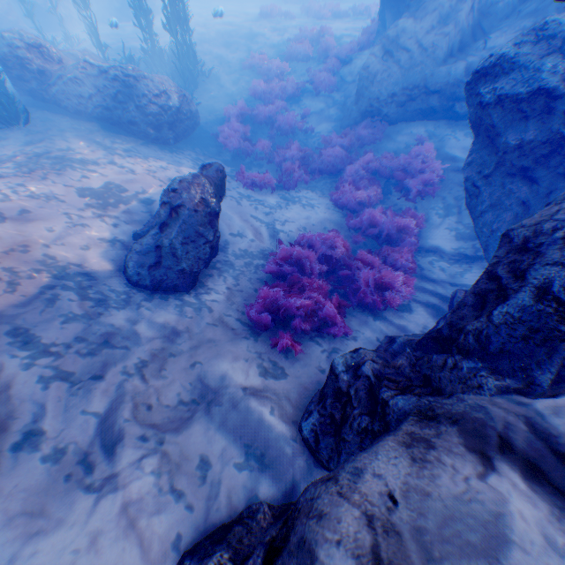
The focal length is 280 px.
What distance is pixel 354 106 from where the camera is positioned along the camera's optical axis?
35.8 feet

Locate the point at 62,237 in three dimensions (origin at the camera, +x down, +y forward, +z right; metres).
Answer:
(-0.83, 5.15, -4.02)

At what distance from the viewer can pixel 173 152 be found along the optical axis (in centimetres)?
995

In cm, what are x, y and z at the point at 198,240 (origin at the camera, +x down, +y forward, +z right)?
(-75, 507, -151)

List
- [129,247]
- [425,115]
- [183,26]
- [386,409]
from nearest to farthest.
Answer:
[386,409], [129,247], [425,115], [183,26]

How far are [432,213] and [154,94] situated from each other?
9.73m

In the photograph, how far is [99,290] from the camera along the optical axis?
14.5 ft

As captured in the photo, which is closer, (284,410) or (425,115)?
(284,410)

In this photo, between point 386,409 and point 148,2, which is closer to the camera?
point 386,409

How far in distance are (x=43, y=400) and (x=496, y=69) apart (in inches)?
346

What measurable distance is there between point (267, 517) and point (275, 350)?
2188 mm

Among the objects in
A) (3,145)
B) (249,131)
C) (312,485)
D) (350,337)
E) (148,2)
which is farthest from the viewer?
(148,2)

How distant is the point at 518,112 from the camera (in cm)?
536

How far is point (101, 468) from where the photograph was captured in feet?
8.43

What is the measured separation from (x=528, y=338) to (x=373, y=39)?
16014 mm

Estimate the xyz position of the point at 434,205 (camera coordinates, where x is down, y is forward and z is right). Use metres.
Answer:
(-2.30, 8.42, 4.54)

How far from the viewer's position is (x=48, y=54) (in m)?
9.91

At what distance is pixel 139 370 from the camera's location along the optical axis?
3512 millimetres

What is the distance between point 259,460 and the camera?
9.73ft

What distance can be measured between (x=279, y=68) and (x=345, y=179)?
32.9 ft

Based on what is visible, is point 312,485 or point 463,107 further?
point 463,107

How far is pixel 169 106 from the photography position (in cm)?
969

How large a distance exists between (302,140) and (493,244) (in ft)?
28.5
